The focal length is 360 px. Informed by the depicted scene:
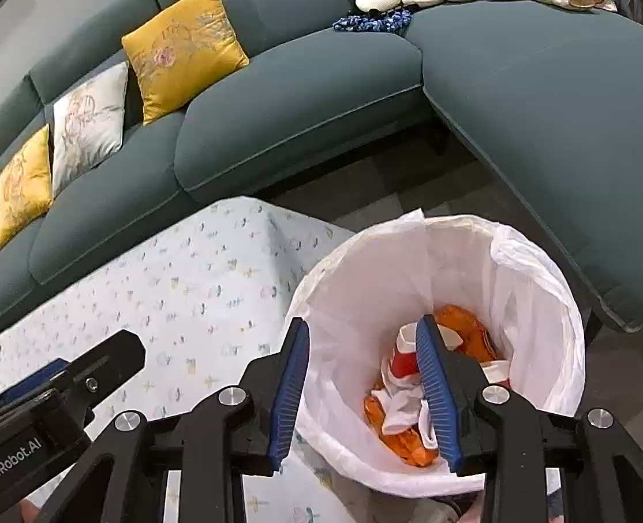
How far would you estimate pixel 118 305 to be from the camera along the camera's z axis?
48.8cm

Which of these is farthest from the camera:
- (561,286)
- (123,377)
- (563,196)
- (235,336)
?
(563,196)

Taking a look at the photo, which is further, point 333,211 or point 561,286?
point 333,211

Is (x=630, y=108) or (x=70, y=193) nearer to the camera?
(x=630, y=108)

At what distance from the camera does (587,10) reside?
1.933ft

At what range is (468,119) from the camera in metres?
0.614

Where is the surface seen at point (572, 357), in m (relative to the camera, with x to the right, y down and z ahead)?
(0.181, 0.074, 0.209)

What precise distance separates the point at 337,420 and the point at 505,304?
204mm

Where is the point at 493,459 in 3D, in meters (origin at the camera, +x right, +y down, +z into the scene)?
(0.037, 0.045, 0.065)

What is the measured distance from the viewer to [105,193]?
35.79 inches

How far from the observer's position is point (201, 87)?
3.414 ft

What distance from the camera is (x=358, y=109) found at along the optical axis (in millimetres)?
818

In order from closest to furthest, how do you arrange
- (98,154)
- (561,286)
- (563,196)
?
(561,286), (563,196), (98,154)

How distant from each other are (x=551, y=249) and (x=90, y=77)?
5.343 ft

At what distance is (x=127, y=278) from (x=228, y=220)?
0.200 metres

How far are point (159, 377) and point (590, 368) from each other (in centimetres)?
76.4

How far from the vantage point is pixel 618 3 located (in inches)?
23.92

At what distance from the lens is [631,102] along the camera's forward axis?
39.4 cm

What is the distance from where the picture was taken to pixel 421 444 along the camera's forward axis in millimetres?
384

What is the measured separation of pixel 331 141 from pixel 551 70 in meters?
0.554

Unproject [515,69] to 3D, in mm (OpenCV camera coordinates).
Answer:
(368, -372, 546)

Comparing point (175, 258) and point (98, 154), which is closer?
point (175, 258)

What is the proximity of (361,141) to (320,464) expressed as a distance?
82.3 centimetres
